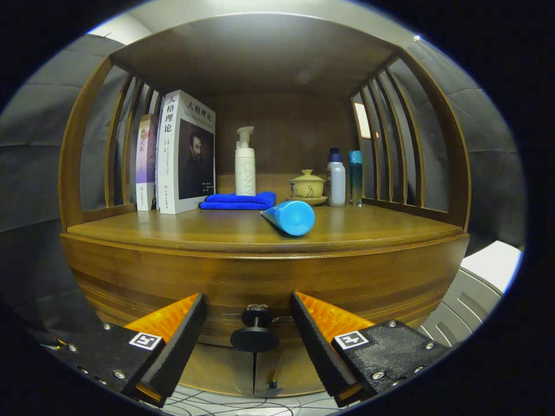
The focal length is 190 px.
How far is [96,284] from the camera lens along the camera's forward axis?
0.126 m

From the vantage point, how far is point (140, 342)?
4.6cm

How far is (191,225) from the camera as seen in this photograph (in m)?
0.204

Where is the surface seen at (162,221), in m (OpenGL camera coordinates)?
(-0.153, -0.019, -0.219)

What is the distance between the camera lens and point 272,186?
1.658 ft

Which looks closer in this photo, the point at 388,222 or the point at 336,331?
the point at 336,331

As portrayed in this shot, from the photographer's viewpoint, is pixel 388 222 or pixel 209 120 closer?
pixel 388 222

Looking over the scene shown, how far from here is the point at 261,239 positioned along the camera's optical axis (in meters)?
0.155

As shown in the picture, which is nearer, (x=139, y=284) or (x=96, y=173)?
(x=139, y=284)

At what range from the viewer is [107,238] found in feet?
0.434

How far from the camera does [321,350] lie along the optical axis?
0.066 metres

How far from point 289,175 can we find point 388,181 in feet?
0.843

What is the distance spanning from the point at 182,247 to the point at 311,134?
479 millimetres

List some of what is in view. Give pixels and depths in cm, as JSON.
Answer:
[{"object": "countertop", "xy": [196, 231], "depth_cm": 17.6}, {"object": "dark drawer knob", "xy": [254, 332], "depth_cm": 10.0}, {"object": "blue tube", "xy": [290, 216], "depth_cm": 16.4}]

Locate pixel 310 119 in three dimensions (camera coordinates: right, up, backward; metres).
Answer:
(0.103, 0.288, -0.484)

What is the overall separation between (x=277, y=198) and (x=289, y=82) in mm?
376

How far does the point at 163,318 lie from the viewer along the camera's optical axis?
0.277 feet

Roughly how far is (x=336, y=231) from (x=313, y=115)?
0.453 meters
